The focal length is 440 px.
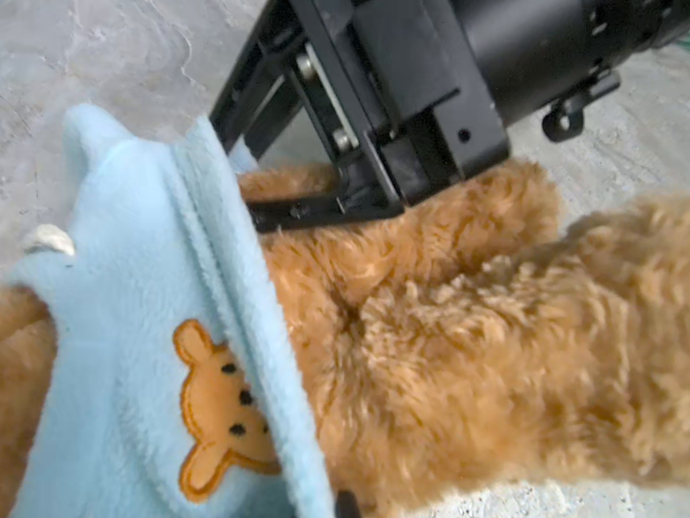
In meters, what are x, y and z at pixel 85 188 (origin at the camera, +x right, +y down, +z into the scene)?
(-0.085, -0.021, 0.139)

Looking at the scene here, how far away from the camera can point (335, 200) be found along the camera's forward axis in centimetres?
12.9

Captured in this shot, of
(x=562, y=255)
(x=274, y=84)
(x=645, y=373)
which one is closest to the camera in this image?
(x=645, y=373)

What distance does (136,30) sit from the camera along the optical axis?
384 mm

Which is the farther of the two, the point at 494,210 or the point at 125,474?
the point at 494,210

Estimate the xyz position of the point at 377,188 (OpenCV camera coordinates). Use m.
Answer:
(0.009, -0.018, 0.122)

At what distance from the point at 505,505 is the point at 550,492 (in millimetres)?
23

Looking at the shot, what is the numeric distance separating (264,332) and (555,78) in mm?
107

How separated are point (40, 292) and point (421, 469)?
0.118 m

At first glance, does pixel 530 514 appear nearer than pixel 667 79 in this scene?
Yes

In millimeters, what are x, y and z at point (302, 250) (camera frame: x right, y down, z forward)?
(-13, -2, 136)

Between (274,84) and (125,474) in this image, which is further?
(274,84)

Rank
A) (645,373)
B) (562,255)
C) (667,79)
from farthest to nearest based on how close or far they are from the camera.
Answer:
(667,79) → (562,255) → (645,373)

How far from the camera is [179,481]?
10.0 centimetres

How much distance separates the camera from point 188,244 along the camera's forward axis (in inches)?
4.77

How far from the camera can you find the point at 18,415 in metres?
0.128

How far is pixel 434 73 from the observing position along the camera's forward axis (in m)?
0.105

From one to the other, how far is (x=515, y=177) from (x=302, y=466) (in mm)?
101

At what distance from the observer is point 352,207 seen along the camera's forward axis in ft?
0.412

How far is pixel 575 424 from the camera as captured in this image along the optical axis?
4.10 inches

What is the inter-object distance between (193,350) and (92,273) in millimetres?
44

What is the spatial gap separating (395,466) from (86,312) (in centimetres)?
9.4

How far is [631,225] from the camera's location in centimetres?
11.5
